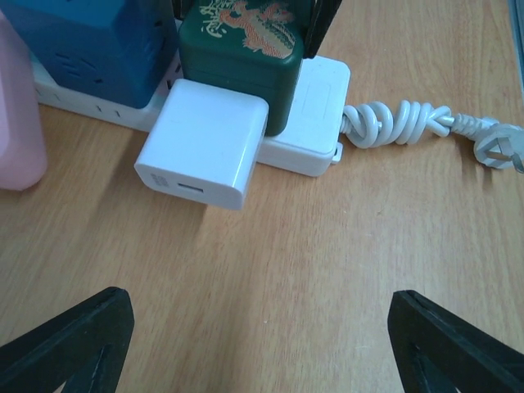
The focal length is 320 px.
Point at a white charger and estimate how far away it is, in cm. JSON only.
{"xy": [205, 147], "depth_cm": 14.3}
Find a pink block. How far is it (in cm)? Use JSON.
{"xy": [16, 123], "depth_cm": 15.5}
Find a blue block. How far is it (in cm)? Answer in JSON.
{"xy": [91, 49], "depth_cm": 15.3}
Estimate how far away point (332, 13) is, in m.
0.130
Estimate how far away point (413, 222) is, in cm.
20.8
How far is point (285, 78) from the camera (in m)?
0.143
